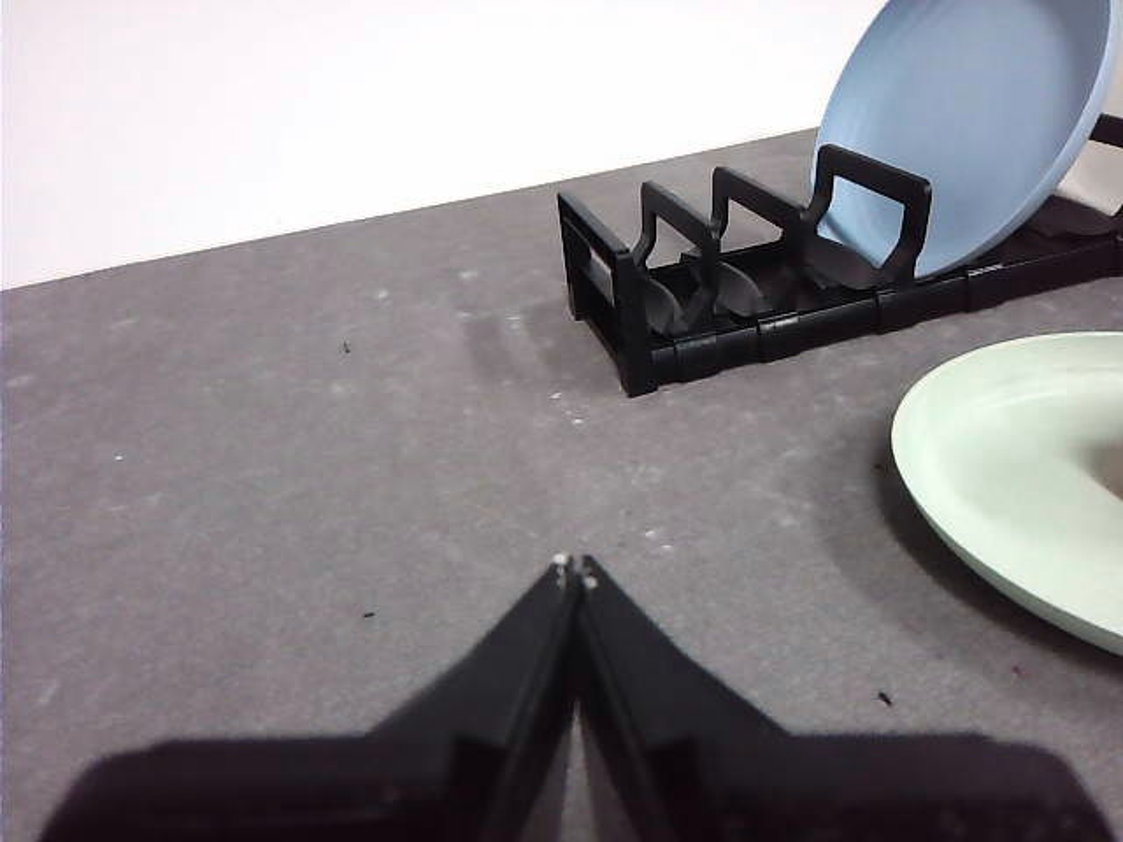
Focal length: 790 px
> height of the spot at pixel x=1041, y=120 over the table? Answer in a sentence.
Its height is 10.0 cm.
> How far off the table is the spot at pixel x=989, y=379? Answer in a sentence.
Its height is 1.9 cm.
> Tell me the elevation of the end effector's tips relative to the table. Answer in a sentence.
The tips are 12.1 cm up.
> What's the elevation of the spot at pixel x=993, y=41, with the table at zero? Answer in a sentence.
It's 12.7 cm up.
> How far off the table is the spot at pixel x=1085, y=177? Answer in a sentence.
It's 3.8 cm up.
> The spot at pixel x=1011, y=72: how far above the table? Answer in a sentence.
Its height is 11.5 cm.
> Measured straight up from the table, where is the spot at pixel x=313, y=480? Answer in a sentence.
It's 0.0 cm up.
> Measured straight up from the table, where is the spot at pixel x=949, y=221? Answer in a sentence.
Its height is 4.6 cm.
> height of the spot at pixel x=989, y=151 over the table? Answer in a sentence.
It's 8.0 cm up.
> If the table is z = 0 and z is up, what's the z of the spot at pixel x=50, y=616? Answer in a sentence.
Its height is 0.0 cm.
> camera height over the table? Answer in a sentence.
The camera is at 21.5 cm.
